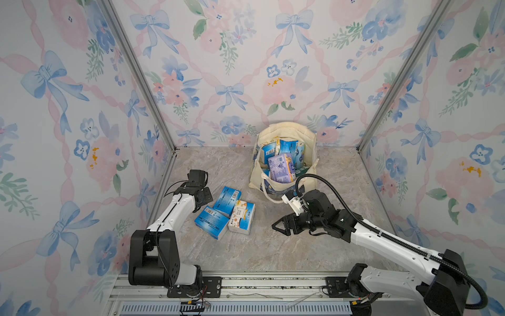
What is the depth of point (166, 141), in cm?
118.8
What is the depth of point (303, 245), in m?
0.865
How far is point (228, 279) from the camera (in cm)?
79.1
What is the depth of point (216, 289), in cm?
75.2
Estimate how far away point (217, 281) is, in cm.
77.2
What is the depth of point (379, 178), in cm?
109.8
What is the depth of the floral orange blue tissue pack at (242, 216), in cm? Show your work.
Physical size ≈ 9.9 cm
Edge pixels: (231, 214), (252, 219)
Size in pixels = √((252 - 231)² + (219 - 214)²) = 22 px
Focal length ≈ 200 px
Depth = focal length · physical size / size in pixels = 200 · 9.9 / 22 = 90.0 cm
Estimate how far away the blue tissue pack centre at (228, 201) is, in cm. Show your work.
Physical size ≈ 12.5 cm
Edge pixels: (222, 213), (233, 189)
Size in pixels = √((233 - 222)² + (213 - 189)²) = 26 px
Depth = focal length · physical size / size in pixels = 200 · 12.5 / 26 = 96.2 cm
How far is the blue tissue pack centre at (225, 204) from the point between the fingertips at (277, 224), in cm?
27.8
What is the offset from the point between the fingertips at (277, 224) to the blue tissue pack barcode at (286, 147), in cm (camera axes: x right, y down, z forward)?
5.4, -31.0, 14.4
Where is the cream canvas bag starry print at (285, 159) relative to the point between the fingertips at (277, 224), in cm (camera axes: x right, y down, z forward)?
4.2, -25.1, 8.3
